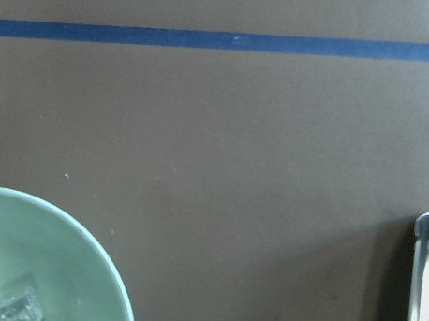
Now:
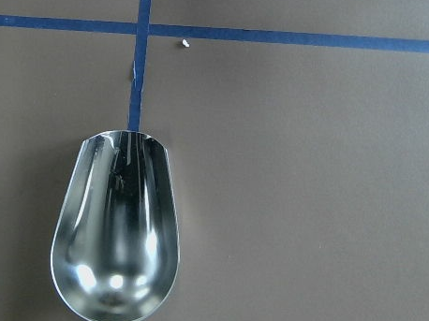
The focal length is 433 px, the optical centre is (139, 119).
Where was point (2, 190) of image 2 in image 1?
[246, 316]
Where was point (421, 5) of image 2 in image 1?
out of view
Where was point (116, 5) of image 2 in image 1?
[408, 18]
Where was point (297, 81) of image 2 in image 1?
out of view
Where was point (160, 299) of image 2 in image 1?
out of view
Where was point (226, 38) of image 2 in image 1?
out of view
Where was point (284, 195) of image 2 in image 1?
out of view
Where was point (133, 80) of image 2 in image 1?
out of view
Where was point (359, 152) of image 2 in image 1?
out of view
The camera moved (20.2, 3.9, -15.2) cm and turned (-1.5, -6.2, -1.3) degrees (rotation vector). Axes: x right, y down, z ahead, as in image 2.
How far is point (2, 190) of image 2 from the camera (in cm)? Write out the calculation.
Same point in image 1: (246, 316)
Lens distortion: small
Corrected for the turn = (246, 316) rotated by (1.5, 6.2, 1.3) degrees = (291, 312)
Disparity in x = 291 - 2 = 289 px
Pixels from centre = 291 - 139 = 152 px
Depth = (focal length * move right - pixels from centre * move ahead) / disparity = (433 * 20.2 - 152 * (-15.2)) / 289 = (8746.6 - (-2310.4)) / 289 = 11057 / 289 = 38.3 cm
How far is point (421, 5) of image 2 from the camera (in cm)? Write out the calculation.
Same point in image 1: out of view, so can't triangulate
Estimated depth ~ 35.4 cm
